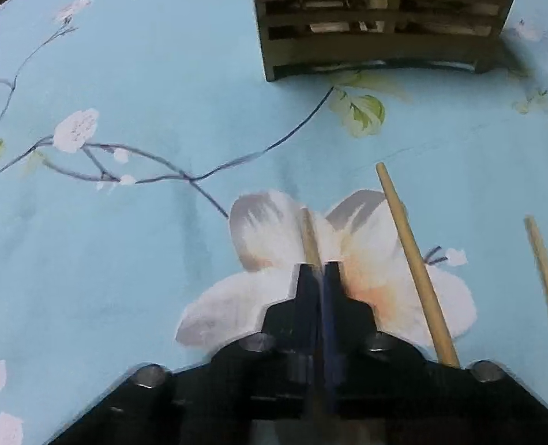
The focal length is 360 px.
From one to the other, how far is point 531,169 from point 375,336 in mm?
133

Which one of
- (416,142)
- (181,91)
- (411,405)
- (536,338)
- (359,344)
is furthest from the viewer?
(181,91)

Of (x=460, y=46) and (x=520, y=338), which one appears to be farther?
(x=460, y=46)

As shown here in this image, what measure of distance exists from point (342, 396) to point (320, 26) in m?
0.163

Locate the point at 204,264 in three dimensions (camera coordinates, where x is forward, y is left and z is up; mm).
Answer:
(140, 28, -17)

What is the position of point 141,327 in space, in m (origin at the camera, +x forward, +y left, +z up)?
(0.130, 0.053, -0.042)

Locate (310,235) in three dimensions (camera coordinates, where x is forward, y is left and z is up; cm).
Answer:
(14.2, -1.4, -0.5)

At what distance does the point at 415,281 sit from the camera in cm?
13.0

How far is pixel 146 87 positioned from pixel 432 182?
0.543ft

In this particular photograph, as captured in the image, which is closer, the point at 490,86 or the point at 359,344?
the point at 359,344

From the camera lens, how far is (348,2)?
5.68 inches

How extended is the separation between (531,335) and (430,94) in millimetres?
134

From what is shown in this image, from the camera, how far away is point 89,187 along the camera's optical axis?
0.529 feet

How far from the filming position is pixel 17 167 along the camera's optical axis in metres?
0.173

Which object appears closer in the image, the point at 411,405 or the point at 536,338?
the point at 411,405

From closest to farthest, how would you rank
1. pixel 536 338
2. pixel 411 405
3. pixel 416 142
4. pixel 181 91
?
pixel 411 405 → pixel 536 338 → pixel 416 142 → pixel 181 91

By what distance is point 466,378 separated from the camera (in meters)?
0.067

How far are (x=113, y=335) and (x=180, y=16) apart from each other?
0.712ft

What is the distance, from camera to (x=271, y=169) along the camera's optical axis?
158 mm

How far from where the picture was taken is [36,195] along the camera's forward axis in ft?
0.533

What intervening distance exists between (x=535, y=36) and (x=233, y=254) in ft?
0.909

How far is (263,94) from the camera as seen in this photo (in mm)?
179

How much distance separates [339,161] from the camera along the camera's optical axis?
157 mm
